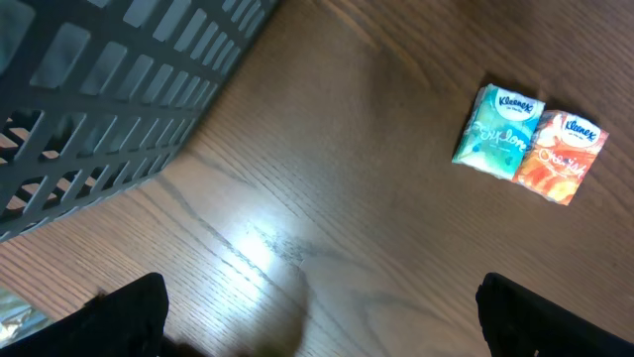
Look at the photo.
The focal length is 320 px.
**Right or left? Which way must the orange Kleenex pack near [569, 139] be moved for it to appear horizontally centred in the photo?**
left

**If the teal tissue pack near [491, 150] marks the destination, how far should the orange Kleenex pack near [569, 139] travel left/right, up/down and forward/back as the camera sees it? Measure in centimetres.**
left by 6.6, down by 0.9, forward by 0.5

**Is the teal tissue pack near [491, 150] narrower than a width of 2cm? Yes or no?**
No

